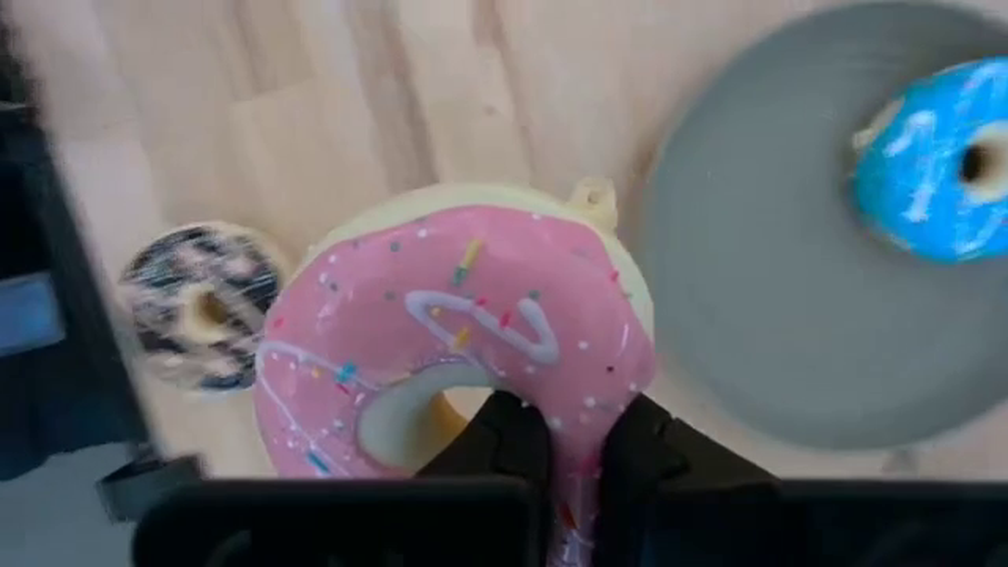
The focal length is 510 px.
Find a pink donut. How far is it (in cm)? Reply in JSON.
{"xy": [478, 285], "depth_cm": 7.8}
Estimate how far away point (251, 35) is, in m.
0.245
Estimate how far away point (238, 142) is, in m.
0.251
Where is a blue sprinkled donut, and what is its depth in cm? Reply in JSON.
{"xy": [933, 142], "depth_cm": 21.1}
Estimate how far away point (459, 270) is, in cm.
7.8
